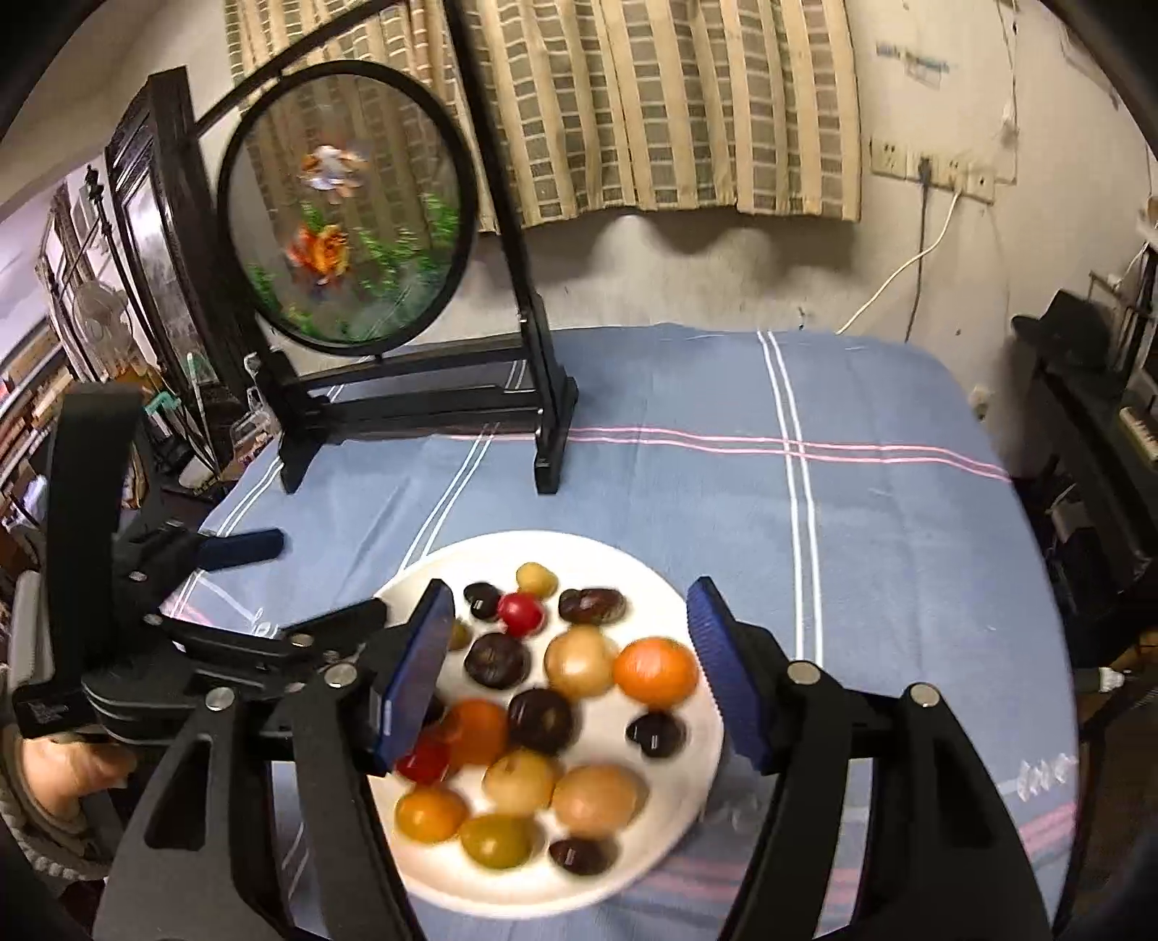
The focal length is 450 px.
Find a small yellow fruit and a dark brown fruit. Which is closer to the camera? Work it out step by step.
Small yellow fruit: at (536, 577), depth: about 29.8 cm
Dark brown fruit: at (593, 605), depth: about 26.3 cm
Compare the depths: 26.3 < 29.8
Closer to the camera: dark brown fruit
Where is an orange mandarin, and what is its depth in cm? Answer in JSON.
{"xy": [656, 670], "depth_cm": 21.9}
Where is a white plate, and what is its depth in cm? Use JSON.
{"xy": [652, 580], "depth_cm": 27.6}
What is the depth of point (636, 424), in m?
0.423
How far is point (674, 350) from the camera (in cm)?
49.7
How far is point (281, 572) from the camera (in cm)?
37.2
